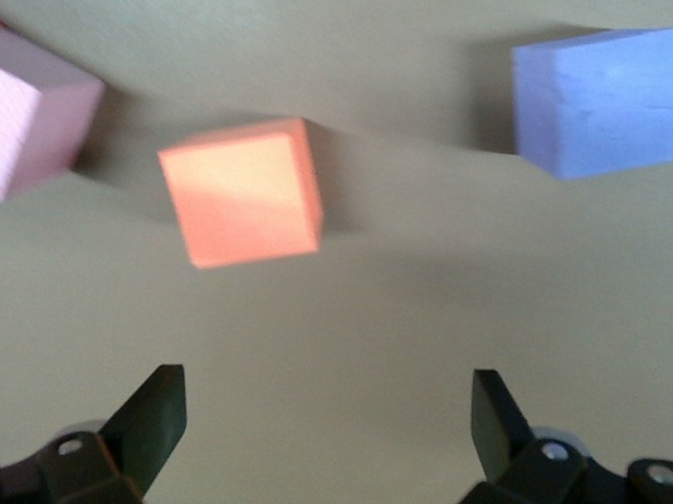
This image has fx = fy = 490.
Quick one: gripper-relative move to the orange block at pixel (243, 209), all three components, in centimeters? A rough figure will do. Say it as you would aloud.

five centimetres to the left; six centimetres up; eight centimetres forward

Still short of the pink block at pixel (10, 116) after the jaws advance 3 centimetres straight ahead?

yes

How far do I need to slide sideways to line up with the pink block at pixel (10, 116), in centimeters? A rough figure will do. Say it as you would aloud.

fifteen centimetres to the left

